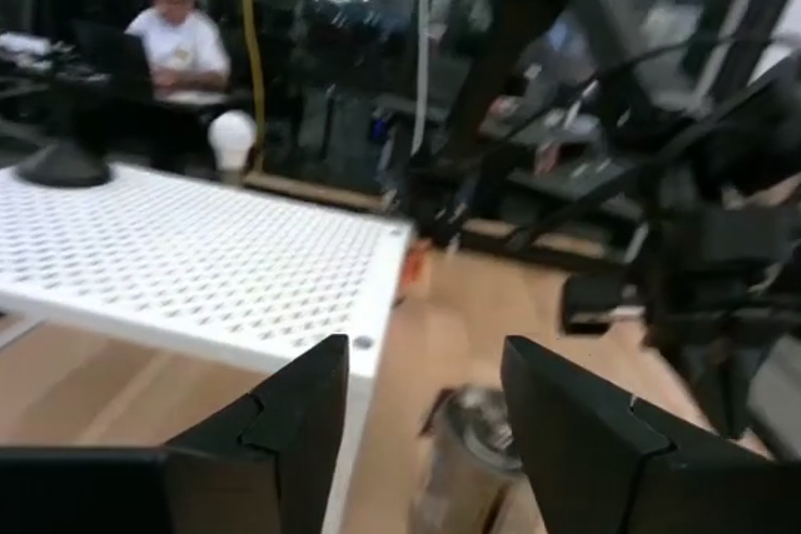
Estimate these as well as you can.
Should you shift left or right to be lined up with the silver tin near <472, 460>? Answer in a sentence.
Compared with the jaws, the silver tin near <472, 460> is off to the right.
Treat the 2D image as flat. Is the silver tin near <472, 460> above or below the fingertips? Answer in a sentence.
The silver tin near <472, 460> appears below the fingertips in the 2D image.
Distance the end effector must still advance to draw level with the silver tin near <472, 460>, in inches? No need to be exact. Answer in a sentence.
Only counting the approach direction, the silver tin near <472, 460> is forward of the fingertip plane by 4 inches.
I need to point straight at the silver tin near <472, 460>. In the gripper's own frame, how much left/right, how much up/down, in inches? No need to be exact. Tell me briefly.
Shift 2 inches to the right and 5 inches down.
